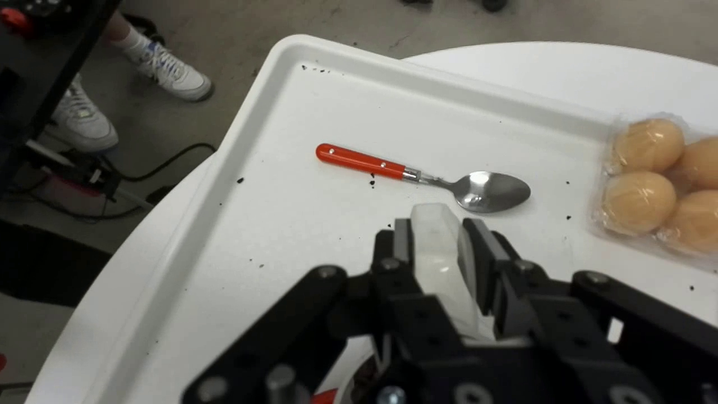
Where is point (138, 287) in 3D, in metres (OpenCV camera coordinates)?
(-0.198, 0.076, 0.370)

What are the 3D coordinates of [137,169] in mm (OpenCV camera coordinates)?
(-661, -101, 1229)

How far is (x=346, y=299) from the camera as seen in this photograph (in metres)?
0.115

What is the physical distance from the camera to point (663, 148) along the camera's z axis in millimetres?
309

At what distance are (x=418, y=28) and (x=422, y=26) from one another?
0.58 inches

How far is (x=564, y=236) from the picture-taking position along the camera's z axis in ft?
1.155

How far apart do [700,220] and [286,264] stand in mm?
316

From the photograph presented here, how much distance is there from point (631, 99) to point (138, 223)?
1190mm

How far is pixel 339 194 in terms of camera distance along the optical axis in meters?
0.379

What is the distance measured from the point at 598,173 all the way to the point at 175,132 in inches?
47.06

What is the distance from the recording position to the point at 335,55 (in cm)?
40.2

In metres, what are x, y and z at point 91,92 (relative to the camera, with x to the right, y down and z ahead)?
(-0.862, -0.357, 1.327)

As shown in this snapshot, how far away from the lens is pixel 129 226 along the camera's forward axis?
3.835 ft

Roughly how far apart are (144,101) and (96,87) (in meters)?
0.180

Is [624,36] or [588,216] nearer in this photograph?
[588,216]

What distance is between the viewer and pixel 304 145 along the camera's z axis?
1.305ft

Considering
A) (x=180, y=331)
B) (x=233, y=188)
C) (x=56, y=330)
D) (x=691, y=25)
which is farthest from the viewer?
(x=691, y=25)

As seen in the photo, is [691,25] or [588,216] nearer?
[588,216]

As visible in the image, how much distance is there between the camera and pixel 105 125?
112.4 centimetres

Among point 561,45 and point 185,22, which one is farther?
point 185,22

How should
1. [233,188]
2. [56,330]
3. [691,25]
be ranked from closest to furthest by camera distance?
[233,188], [56,330], [691,25]

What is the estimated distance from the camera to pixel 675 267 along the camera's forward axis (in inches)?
13.32

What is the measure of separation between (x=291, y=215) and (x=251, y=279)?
0.066 meters
